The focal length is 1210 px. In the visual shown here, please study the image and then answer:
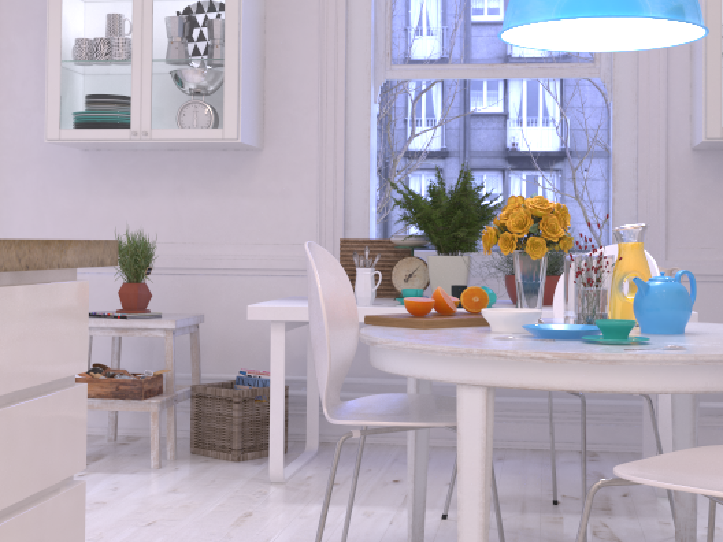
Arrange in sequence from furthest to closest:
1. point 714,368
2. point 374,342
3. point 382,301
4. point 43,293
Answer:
point 382,301, point 374,342, point 714,368, point 43,293

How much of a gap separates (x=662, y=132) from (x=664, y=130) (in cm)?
1

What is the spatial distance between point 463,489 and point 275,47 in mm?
3078

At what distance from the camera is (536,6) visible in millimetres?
3108

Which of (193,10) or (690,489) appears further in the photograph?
(193,10)

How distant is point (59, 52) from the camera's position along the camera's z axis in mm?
4935

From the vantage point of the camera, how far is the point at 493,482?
10.3 ft

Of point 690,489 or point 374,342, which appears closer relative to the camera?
point 690,489

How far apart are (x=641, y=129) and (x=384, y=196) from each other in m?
2.18

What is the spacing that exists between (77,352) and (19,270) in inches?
9.9

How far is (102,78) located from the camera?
4.91m

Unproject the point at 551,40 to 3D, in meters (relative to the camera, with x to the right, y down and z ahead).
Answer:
(0.56, -0.68, 3.53)

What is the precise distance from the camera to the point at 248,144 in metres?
4.96

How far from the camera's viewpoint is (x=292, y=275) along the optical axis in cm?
521

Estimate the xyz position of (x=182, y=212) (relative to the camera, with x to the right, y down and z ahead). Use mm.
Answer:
(-775, -254, 5277)

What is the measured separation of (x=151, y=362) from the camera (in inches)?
209

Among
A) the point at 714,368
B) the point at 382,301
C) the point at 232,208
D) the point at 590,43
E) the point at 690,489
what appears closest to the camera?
the point at 690,489

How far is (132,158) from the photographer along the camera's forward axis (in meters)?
5.31

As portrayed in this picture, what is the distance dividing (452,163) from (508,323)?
18.4 feet

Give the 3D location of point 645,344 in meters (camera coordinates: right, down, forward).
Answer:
(0.61, 0.16, 2.60)

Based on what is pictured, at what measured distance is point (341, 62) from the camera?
5156mm

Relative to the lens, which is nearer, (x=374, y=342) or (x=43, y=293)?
(x=43, y=293)

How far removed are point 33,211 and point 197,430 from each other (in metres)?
1.32
